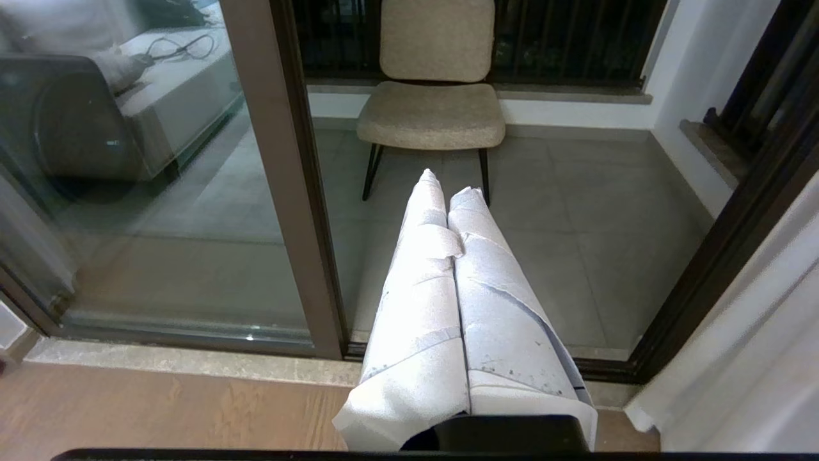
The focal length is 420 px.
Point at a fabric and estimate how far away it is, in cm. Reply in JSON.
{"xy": [436, 32], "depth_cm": 191.9}
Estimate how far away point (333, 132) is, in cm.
234.6
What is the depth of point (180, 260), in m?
1.123
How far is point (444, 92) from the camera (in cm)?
198.8
